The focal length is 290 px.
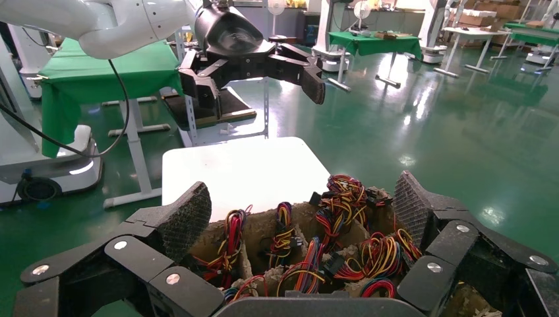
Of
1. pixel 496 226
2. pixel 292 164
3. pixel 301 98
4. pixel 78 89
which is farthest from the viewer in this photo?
pixel 301 98

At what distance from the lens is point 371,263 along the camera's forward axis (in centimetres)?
44.1

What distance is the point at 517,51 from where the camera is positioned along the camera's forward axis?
6496mm

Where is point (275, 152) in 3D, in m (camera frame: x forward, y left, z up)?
(1.142, 0.026, 0.037)

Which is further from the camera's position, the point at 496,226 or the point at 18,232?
the point at 496,226

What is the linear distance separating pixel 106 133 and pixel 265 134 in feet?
5.12

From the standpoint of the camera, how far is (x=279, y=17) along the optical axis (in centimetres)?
574.7

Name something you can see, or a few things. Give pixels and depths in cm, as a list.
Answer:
- white tabletop [244,172]: 102.9 cm

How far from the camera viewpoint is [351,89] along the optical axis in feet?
13.02

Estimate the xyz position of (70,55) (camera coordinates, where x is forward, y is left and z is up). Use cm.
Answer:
(155.7, 115.8, 58.1)

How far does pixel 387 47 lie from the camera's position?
11.990 ft

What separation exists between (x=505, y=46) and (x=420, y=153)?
5.60 metres

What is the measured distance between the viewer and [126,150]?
2.27 meters

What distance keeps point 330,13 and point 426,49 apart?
8.050 feet

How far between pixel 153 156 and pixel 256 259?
6.526 ft

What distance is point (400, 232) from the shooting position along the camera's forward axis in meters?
0.47

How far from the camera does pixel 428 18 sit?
17.428 feet

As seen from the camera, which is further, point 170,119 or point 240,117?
point 170,119
